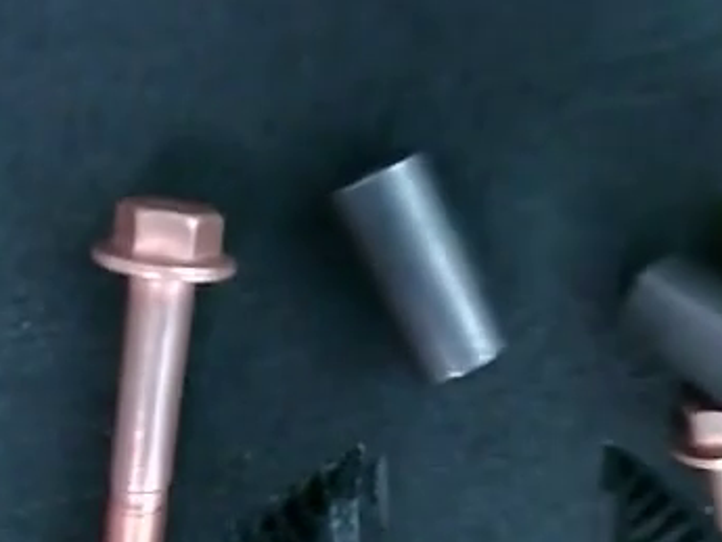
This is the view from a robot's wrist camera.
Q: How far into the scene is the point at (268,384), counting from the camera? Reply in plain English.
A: The depth is 165 mm.
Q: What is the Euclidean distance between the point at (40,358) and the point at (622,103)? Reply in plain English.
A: I get 107 mm.
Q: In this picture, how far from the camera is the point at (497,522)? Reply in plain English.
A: It's 169 mm away.
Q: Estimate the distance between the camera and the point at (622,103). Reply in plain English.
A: Roughly 161 mm.
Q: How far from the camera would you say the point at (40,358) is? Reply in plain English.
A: Its depth is about 163 mm.
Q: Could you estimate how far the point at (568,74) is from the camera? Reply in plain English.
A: 160 mm or so.
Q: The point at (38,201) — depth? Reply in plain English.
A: It's 159 mm away.
